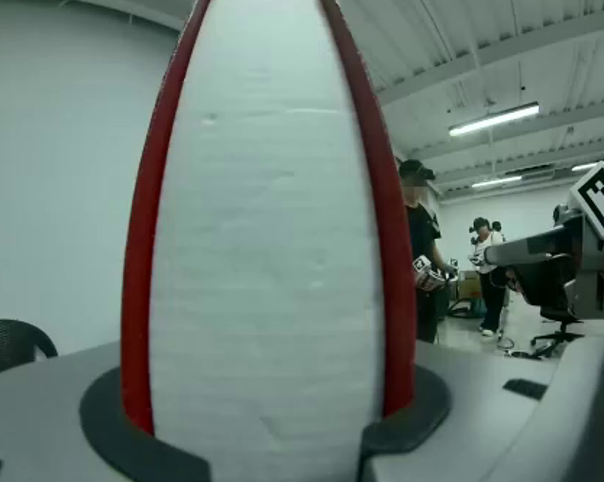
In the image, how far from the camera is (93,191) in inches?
34.68

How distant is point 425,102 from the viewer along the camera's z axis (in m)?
2.629

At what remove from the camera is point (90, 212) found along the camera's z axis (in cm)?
87.3

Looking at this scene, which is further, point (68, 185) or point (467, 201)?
point (467, 201)

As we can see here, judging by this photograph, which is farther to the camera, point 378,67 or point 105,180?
point 378,67

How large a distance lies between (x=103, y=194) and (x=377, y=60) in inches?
109.52

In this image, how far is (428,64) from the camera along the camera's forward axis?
190.8 centimetres

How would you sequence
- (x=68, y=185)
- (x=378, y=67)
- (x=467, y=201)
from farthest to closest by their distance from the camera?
(x=467, y=201) > (x=378, y=67) > (x=68, y=185)

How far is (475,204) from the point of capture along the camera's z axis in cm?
604.2

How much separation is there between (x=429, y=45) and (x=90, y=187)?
10.429 ft

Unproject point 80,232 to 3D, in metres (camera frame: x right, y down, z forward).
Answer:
(-1.185, -0.022, 0.833)

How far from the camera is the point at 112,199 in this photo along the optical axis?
3.155ft

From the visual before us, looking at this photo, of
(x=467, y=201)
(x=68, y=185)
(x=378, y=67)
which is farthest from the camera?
(x=467, y=201)

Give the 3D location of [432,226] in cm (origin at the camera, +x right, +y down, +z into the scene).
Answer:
(102.1, -9.9, 161.5)

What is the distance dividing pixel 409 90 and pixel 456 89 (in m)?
0.843

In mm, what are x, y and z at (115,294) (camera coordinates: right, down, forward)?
(-1029, 326, 956)

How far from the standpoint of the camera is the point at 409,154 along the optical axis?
14.357 feet

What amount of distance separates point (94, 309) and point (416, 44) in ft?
11.266

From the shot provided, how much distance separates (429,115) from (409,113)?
1.211ft

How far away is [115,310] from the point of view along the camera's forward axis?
947 millimetres

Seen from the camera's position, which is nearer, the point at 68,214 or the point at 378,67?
the point at 68,214

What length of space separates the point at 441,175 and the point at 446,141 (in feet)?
7.646

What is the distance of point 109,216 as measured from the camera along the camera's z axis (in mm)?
952
